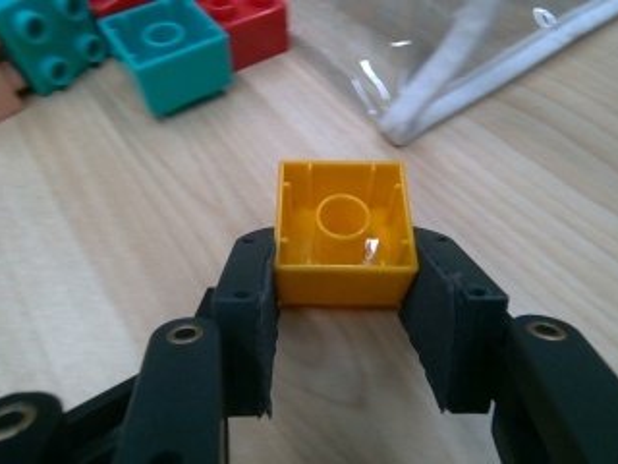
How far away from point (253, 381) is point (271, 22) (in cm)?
13.6

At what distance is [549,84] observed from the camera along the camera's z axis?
0.164 metres

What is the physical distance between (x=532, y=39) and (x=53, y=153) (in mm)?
183

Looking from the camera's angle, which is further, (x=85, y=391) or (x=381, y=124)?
(x=381, y=124)

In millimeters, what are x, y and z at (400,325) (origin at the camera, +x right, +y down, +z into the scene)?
(24, 24, 110)

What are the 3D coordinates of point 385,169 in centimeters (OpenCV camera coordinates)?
(1.7, -1.4, 9.4)

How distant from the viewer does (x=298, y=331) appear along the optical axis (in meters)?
0.108

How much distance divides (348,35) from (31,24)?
11.6 cm

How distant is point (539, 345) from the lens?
60 millimetres

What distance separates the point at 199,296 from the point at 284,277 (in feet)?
0.127

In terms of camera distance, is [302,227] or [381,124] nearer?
[302,227]

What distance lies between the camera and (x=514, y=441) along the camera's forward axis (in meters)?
0.063

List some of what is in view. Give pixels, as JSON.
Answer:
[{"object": "brick", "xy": [342, 232]}]

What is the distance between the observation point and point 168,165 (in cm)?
13.7

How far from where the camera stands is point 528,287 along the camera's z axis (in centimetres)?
11.7

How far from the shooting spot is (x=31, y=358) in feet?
0.336

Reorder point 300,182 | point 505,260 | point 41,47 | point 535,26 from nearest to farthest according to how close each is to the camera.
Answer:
point 300,182
point 505,260
point 41,47
point 535,26

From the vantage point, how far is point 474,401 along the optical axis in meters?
0.071
